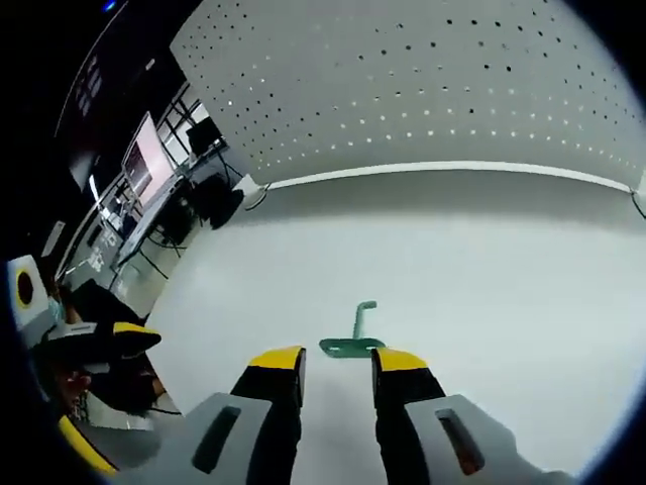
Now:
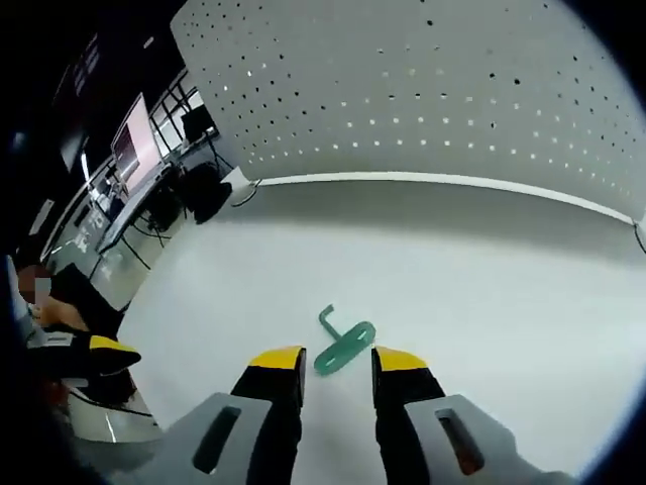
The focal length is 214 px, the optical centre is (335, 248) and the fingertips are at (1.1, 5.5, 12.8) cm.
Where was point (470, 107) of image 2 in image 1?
[466, 97]
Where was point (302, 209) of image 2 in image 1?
[310, 206]
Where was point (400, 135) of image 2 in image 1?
[395, 131]
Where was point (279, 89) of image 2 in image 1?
[278, 100]
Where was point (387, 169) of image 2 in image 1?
[390, 162]
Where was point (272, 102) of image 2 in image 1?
[273, 112]
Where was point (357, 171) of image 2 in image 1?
[363, 166]
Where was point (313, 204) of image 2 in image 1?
[320, 200]
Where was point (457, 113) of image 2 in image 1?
[454, 104]
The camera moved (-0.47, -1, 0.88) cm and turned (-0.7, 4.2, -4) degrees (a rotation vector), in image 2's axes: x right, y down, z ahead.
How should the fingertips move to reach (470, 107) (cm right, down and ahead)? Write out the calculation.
Match in image 1: (466, 97)
Lens distortion: too large to triangulate
Depth ≈ 13.8 cm
Right of the camera ≈ 12.7 cm
Down from the camera ≈ -13.2 cm
Offset = (right, down, depth) − fingertips = (12.7, -13.2, 13.8) − (1.1, 5.5, 12.8) = (11.6, -18.7, 1.0) cm
Between the fingers? no
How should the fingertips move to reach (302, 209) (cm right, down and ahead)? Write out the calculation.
Match in image 1: (310, 206)
Lens distortion: small
Corrected for the turn = (310, 206) rotated by (0.7, -4.2, 4) degrees = (297, 201)
Disparity in y = 201 − 209 = -8 px, too small to triangulate
Depth ≈ 25.6 cm
Right of the camera ≈ -4.1 cm
Down from the camera ≈ -4.7 cm
Offset = (right, down, depth) − fingertips = (-4.1, -4.7, 25.6) − (1.1, 5.5, 12.8) = (-5.2, -10.2, 12.8) cm
Between the fingers? no
